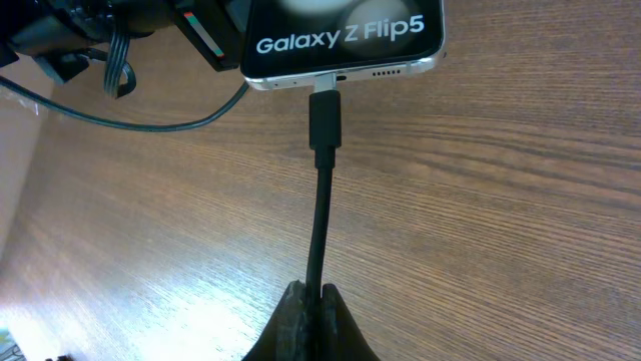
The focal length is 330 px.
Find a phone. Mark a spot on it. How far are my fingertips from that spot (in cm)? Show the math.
Where the fingertips would meet: pixel (316, 298), depth ≈ 9.5 cm
Phone: pixel (362, 39), depth ≈ 10.9 cm
Ahead = object depth - fingertip depth = 10.9 - 9.5 = 1.4 cm
Right of the fingertips ≈ 1.5 cm
Down from the fingertips ≈ -8.2 cm
Straight-line distance = √(ahead² + right² + down²) = √(1.4² + 1.5² + (-8.2)²) = 8.5 cm
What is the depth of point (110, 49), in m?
0.17
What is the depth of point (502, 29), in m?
0.21
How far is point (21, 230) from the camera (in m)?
0.61
